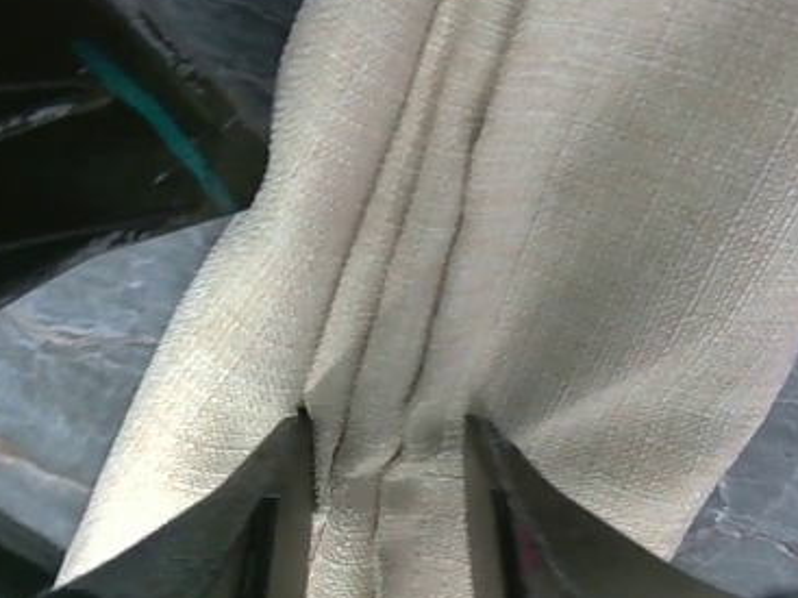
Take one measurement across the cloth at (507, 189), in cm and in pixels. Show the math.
Real span ≈ 9.2 cm
Edges: (292, 41), (783, 378)
Span in the image = √((783 − 292)² + (378 − 41)²) = 596 px
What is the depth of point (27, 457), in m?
0.172
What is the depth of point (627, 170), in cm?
12.4
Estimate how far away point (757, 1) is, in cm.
11.3
